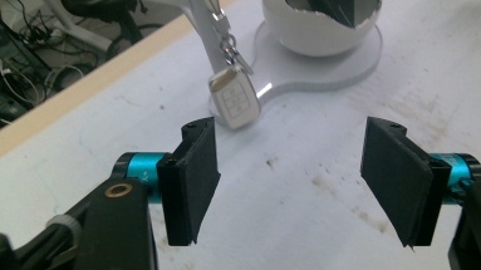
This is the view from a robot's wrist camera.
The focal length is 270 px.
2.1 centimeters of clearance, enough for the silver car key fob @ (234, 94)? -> no
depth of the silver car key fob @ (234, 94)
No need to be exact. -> approx. 27 centimeters
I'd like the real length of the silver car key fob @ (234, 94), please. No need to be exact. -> approx. 6 centimeters
